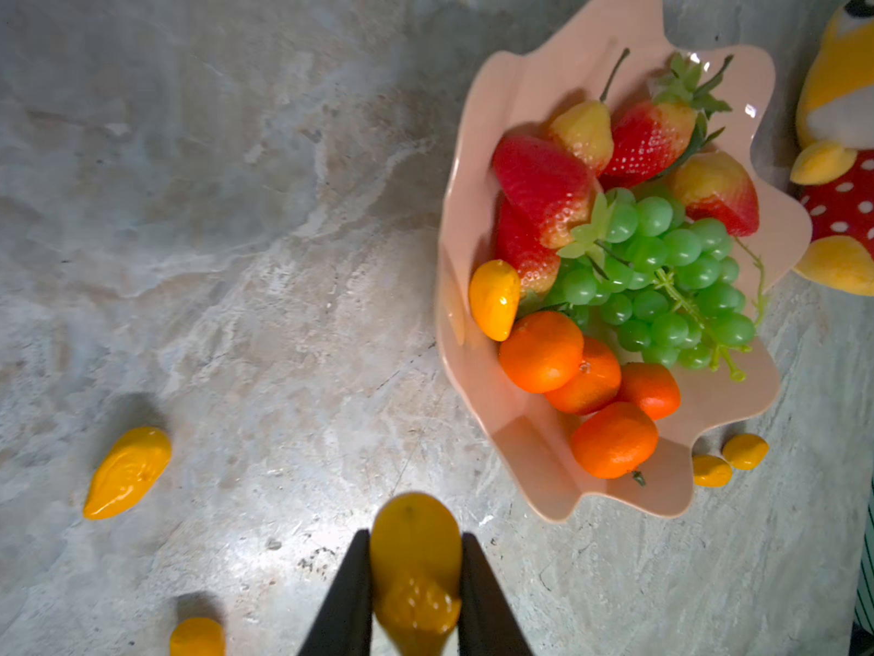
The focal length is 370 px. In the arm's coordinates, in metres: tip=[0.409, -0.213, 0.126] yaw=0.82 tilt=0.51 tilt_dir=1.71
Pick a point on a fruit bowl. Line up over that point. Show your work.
Fruit bowl: pixel (521, 89)
Where the gripper would land: (406, 550)
Error right in the picture ~ 0.081 m
Error up in the picture ~ 0.152 m
Picture right, in the arm's axes = (cos(yaw), sin(yaw)) = (cos(0.82), sin(0.82)) = (0.682, 0.731)
Picture up, in the arm's axes = (-sin(yaw), cos(yaw)) = (-0.731, 0.682)
Move = error right * picture right + error up * picture up = 0.081 * (0.682, 0.731) + 0.152 * (-0.731, 0.682) = (-0.056, 0.163) m
Target = tip + move = (0.409, -0.213) + (-0.056, 0.163) = (0.353, -0.050) m
Length of the move = sqrt((-0.056)**2 + 0.163**2) = 0.172 m
Already lined up (within 0.02 m)? 0.172 >= 0.02, so no
